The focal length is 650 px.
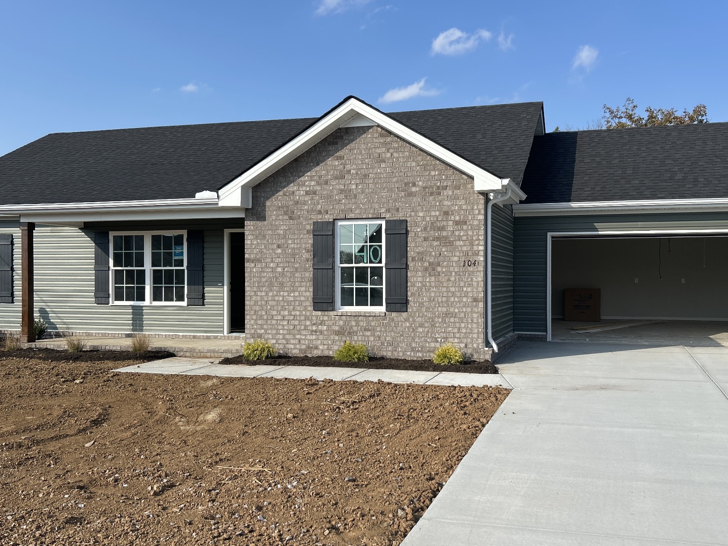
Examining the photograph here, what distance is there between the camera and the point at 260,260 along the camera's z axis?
11470mm

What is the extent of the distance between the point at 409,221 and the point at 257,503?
268 inches

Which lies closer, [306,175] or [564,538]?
[564,538]

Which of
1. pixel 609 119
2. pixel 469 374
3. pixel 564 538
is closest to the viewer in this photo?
pixel 564 538

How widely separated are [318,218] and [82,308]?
268 inches

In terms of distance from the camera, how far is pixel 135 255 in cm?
1434

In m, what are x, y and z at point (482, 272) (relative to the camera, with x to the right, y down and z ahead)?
(1.91, -0.01, 10.32)

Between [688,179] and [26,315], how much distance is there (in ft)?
45.1

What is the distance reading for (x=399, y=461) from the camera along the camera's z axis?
17.7 feet

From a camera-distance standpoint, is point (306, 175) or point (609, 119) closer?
point (306, 175)

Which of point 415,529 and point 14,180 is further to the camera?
point 14,180

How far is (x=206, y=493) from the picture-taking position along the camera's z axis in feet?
15.5

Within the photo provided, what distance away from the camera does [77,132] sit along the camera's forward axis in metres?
18.6

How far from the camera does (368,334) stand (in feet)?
35.7

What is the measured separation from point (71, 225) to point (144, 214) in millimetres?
2856

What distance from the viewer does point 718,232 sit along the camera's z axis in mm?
12426

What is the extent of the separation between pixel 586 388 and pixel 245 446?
4.55 metres

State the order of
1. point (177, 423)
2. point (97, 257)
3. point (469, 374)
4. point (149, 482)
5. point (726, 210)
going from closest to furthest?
1. point (149, 482)
2. point (177, 423)
3. point (469, 374)
4. point (726, 210)
5. point (97, 257)

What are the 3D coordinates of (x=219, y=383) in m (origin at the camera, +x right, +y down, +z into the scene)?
(-2.03, 1.56, 9.20)

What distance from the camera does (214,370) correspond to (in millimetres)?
10211

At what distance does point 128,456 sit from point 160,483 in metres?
0.98

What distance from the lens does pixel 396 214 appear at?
1071 cm

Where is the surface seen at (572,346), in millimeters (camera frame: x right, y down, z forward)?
(4089, 1445, 12407)
